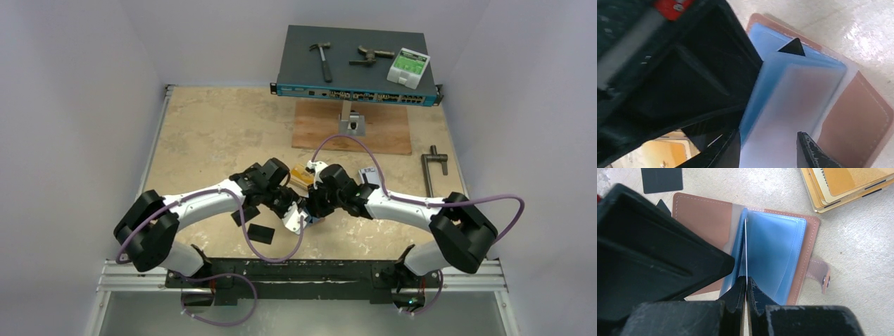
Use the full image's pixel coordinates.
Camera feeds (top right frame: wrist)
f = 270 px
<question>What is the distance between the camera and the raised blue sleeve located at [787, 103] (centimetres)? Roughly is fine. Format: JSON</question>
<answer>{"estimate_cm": 15}</answer>
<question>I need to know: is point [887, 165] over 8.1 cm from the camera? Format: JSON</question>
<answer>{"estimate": true}</answer>
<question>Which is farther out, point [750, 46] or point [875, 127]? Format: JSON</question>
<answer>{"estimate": "point [875, 127]"}</answer>
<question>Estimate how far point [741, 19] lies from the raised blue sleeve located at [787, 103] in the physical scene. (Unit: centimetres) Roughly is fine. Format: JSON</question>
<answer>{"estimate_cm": 9}</answer>
